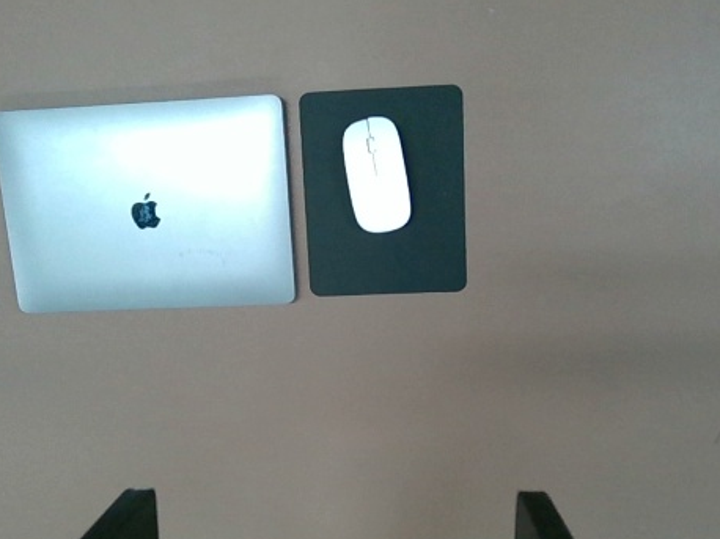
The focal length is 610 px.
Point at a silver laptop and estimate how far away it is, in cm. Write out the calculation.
Pixel: (140, 206)
Edges: (6, 215), (286, 198)
Apparent size = sqrt((286 - 6)^2 + (215 - 198)^2) = 281 px
Real size: about 30.1 cm
Depth = focal length * real size / apparent size = 610 * 30.1 / 281 = 65.3 cm
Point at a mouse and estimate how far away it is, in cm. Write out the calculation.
Pixel: (371, 143)
Edges: (367, 117), (385, 232)
Apparent size = sqrt((385 - 367)^2 + (232 - 117)^2) = 116 px
Real size: about 11.4 cm
Depth = focal length * real size / apparent size = 610 * 11.4 / 116 = 59.9 cm
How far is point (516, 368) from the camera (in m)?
0.649
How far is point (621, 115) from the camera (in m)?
0.600
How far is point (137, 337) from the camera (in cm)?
65.9
